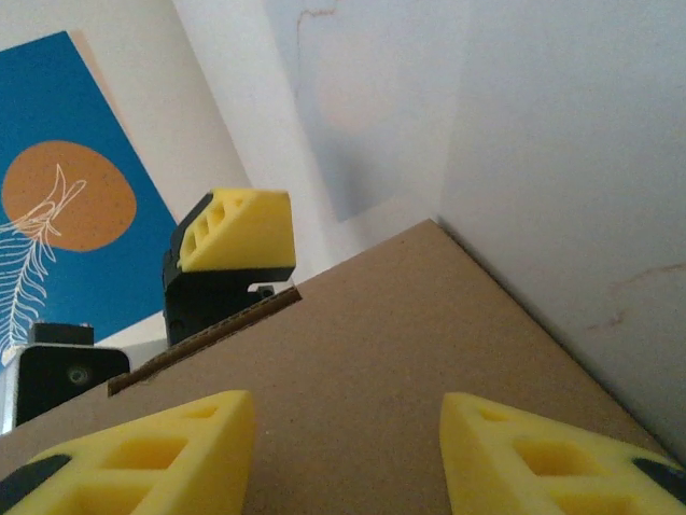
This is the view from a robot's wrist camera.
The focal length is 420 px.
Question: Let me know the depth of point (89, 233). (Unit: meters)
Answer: Point (89, 233) sits about 0.620 m away.

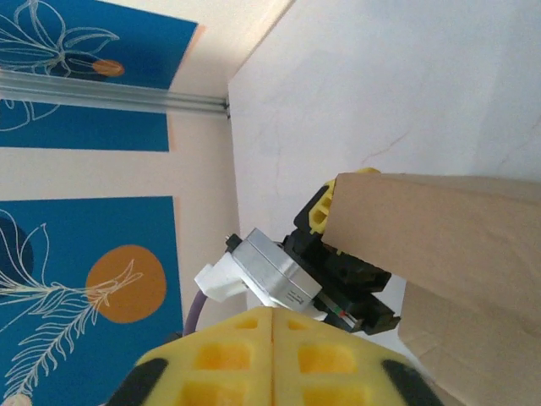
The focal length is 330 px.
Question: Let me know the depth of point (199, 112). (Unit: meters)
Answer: Point (199, 112) sits about 0.848 m away.

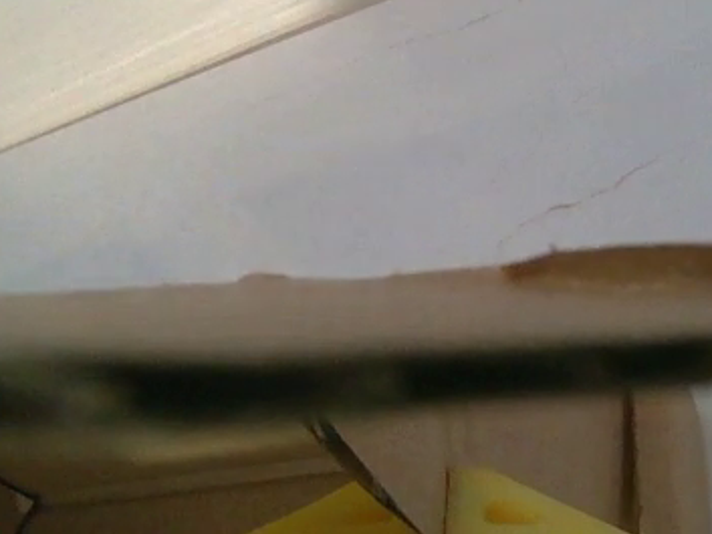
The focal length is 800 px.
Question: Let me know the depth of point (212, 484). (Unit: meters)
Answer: Point (212, 484) sits about 0.290 m away.

